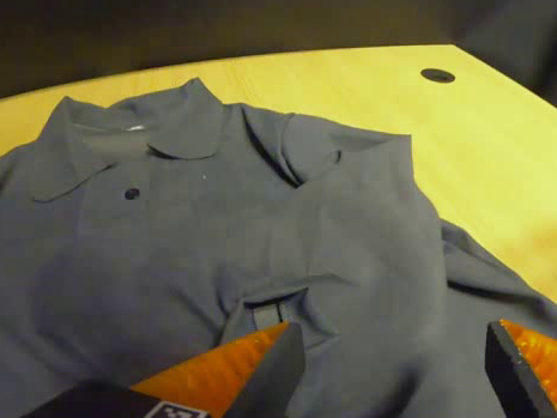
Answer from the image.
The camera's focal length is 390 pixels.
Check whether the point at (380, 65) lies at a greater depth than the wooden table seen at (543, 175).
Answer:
yes
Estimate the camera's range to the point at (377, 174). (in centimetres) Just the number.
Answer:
31.7
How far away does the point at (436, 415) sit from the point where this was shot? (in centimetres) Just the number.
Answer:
15.7
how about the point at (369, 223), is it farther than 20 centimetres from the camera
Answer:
yes
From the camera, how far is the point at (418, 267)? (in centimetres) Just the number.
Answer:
24.3
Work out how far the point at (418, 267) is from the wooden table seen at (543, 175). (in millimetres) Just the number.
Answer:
265
